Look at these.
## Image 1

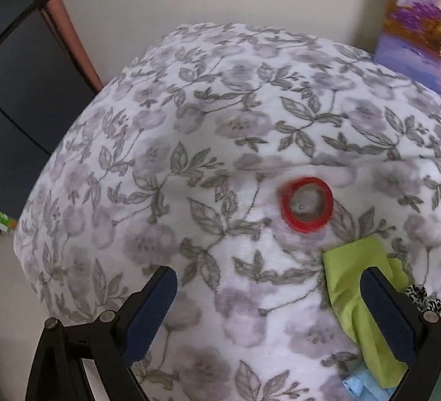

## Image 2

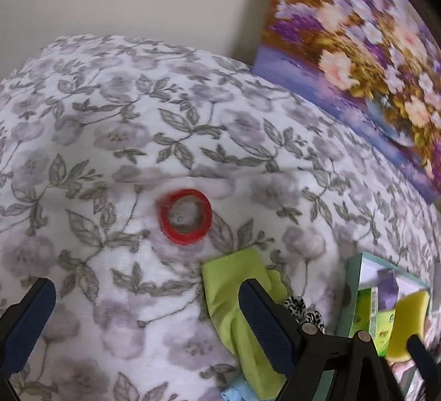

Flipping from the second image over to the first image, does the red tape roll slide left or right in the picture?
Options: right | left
right

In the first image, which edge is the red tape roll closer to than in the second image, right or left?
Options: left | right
right

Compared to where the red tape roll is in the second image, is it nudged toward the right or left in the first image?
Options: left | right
right

